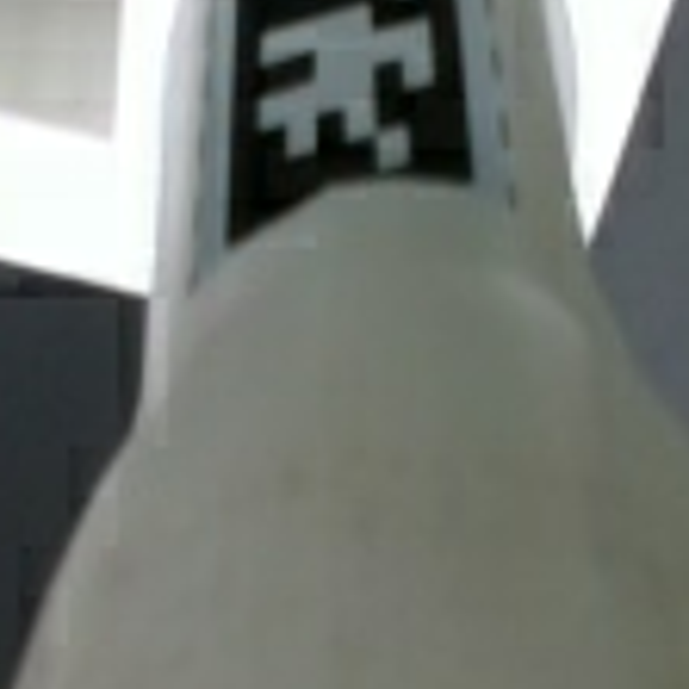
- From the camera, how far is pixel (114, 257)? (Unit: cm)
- 18.7 cm
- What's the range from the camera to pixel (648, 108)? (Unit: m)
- 0.216 m
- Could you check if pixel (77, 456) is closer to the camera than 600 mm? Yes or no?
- yes
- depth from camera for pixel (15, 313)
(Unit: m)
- 0.231 m
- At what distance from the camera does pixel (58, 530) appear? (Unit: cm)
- 26.4 cm
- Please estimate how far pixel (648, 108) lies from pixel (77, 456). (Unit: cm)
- 14.8 cm
